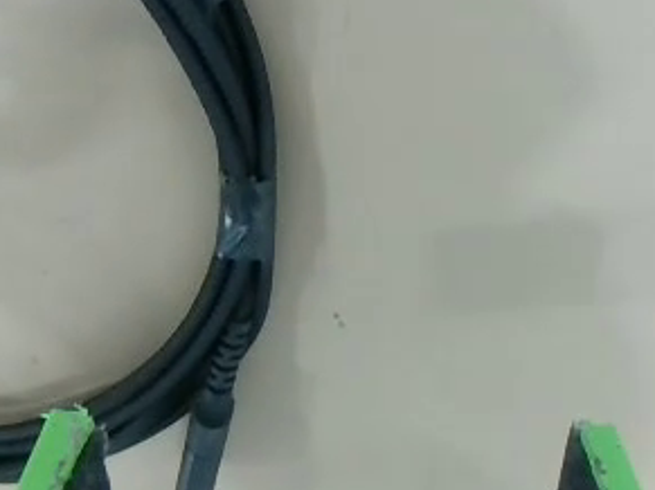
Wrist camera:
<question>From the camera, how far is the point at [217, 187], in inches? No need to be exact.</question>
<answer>8 in</answer>
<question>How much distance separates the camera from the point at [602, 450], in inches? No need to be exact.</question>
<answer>5 in</answer>
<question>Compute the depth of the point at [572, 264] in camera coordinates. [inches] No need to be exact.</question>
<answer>8 in</answer>
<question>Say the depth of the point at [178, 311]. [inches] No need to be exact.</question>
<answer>8 in</answer>
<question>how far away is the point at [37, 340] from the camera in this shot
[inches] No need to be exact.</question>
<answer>8 in</answer>
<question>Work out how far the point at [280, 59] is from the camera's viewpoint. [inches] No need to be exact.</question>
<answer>7 in</answer>
